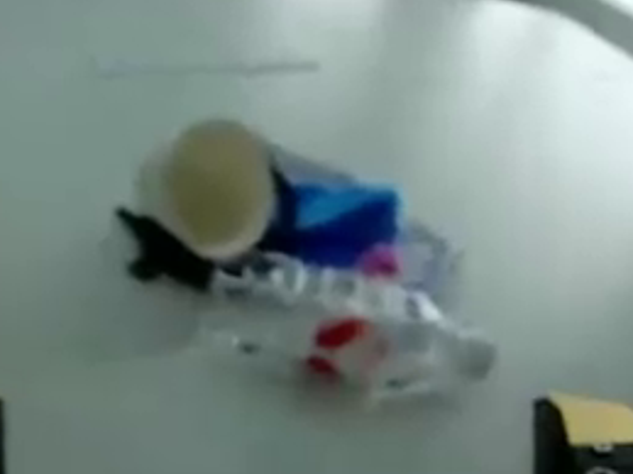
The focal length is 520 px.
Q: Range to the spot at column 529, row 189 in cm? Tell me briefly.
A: Somewhere near 56.4 cm.
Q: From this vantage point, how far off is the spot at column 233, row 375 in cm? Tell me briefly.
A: 29.1 cm.
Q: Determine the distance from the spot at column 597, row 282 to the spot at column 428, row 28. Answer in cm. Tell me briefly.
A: approx 72.0 cm
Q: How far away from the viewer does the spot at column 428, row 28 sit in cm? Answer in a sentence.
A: The camera is 99.9 cm from the spot at column 428, row 28.
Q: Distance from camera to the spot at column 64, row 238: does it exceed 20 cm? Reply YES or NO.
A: YES.
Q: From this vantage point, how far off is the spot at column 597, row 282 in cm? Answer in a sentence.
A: Its depth is about 45.9 cm.
